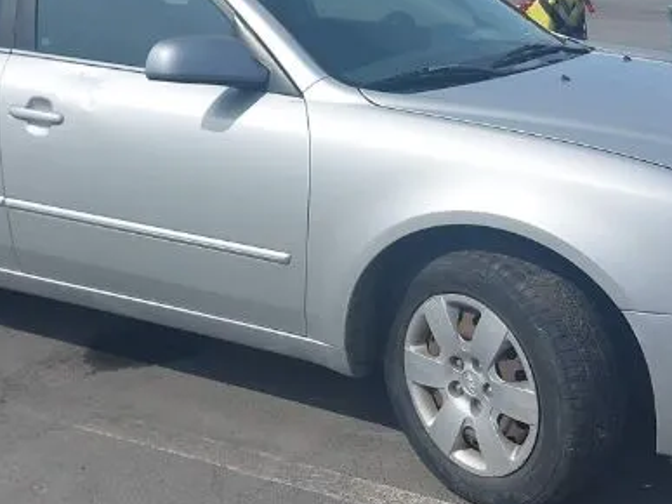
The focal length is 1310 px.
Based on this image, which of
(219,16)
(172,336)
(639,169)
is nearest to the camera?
(639,169)

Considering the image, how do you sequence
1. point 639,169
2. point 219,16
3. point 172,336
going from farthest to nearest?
point 172,336 → point 219,16 → point 639,169

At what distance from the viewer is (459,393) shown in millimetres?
3719

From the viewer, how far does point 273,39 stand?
4017mm

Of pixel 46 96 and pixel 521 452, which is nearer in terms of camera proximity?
pixel 521 452

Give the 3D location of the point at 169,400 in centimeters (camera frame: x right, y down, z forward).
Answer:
(-57, 51, 455)

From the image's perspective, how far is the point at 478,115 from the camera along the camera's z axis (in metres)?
3.72

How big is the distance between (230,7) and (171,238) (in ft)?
2.48

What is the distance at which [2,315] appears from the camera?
5.40m

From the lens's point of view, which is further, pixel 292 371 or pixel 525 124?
pixel 292 371

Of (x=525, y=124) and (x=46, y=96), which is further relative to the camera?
(x=46, y=96)

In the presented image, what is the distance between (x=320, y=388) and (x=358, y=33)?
1.26m

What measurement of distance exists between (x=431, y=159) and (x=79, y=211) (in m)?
1.33

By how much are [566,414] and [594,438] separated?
0.36 ft

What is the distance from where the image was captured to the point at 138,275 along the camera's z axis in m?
4.29

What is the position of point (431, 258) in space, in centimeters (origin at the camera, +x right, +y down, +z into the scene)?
(27, 2, 376)

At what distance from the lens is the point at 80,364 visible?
4.88m

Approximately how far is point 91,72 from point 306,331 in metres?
1.16

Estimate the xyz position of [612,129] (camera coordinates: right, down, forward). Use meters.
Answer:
(0.76, -0.34, 3.63)

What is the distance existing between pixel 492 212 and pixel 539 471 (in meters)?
0.71

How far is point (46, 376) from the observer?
4762 mm

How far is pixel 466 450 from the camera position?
376 cm

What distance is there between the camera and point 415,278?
3727mm
